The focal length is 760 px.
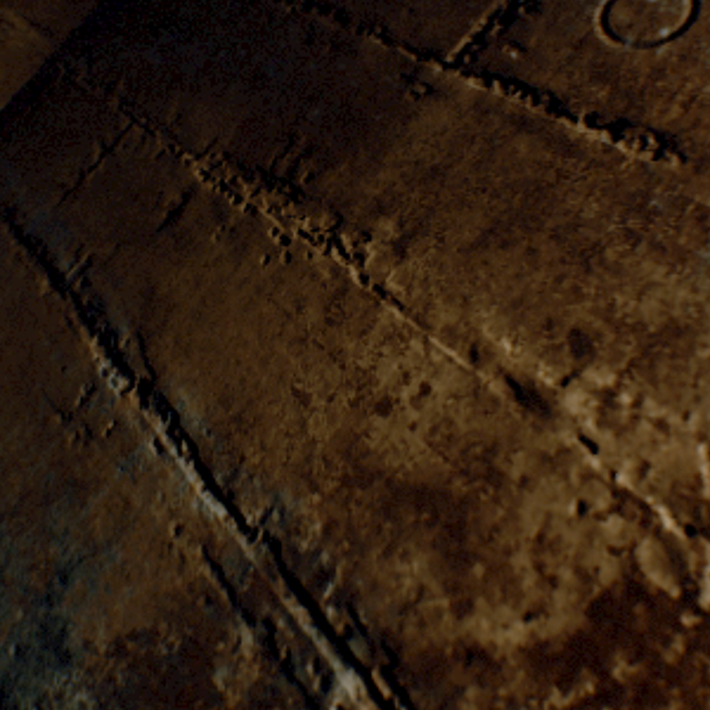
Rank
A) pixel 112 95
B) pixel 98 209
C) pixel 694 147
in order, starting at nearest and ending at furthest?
pixel 694 147 < pixel 98 209 < pixel 112 95

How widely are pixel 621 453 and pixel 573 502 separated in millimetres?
66

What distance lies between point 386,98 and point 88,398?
61 cm

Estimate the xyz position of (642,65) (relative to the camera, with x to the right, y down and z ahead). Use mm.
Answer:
(355, -362, 916)

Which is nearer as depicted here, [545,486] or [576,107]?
[545,486]

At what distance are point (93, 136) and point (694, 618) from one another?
1.16 meters

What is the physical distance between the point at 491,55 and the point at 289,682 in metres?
0.81

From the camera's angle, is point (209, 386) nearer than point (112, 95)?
Yes

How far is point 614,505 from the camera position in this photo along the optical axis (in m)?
0.77

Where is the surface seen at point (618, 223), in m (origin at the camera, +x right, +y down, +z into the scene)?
(0.29, -0.15, 0.86)

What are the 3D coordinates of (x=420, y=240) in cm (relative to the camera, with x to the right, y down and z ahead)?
(8, -15, 96)

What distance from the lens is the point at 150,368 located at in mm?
1067

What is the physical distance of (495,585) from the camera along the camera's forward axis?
79 centimetres

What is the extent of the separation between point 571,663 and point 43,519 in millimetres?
682

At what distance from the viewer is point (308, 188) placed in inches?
42.0

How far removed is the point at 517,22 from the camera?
102 centimetres

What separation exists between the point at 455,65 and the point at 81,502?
0.79 m

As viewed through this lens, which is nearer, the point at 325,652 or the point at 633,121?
the point at 325,652

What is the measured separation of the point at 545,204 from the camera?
2.97 feet

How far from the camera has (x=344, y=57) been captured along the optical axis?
1132 mm

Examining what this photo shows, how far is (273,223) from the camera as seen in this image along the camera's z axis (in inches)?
42.1

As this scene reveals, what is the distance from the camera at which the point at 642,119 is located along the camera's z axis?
2.92ft

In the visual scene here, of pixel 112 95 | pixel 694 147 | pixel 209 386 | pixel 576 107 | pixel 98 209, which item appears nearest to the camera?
pixel 694 147
